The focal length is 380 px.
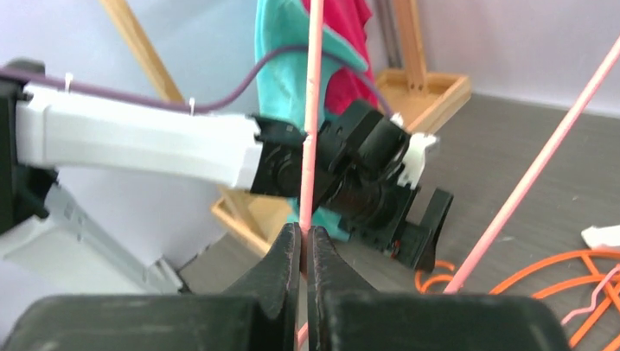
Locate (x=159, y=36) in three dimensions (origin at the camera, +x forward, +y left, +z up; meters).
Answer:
(0.607, 0.242, 0.223)

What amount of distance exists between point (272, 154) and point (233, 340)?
305 millimetres

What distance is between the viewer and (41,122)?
26.3 centimetres

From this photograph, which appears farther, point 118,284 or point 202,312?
point 118,284

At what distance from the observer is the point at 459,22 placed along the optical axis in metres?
0.778

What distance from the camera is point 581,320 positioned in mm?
411

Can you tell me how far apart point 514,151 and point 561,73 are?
181 millimetres

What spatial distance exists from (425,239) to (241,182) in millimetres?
229

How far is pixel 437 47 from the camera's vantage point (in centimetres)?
85.1

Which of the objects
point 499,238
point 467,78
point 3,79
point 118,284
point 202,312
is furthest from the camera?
point 467,78

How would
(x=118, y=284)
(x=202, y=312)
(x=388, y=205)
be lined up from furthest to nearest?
(x=388, y=205), (x=118, y=284), (x=202, y=312)

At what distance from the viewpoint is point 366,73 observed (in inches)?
20.99

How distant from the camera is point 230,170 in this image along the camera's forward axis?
329 mm

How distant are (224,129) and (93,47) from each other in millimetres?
374

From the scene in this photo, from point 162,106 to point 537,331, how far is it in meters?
0.326

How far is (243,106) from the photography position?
0.724m

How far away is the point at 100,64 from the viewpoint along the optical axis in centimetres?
56.9

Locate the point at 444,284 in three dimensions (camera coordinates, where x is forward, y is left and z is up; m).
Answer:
(0.503, -0.183, -0.149)

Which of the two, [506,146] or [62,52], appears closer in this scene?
[62,52]

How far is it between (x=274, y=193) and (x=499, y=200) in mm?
402

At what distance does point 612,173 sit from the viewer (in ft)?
1.801

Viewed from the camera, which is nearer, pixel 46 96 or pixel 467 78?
pixel 46 96

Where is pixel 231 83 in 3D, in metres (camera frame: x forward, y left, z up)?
(0.711, 0.148, 0.173)
